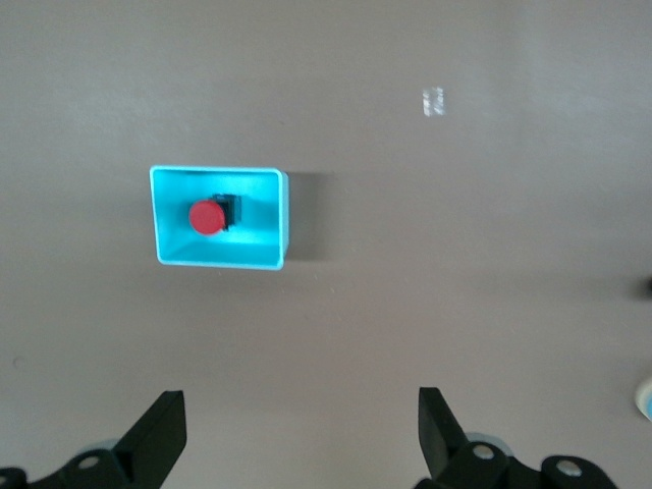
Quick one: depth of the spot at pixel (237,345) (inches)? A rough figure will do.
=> Close to 21 in.
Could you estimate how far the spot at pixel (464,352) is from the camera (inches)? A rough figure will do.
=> Around 20 in.
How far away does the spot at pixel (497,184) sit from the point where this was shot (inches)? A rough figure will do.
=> It's about 18 in away.
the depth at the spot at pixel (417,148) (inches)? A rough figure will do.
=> That's 18 in.
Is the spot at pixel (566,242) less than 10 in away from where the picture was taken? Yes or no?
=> No
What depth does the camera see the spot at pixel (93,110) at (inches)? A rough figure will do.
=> Looks like 19 in.
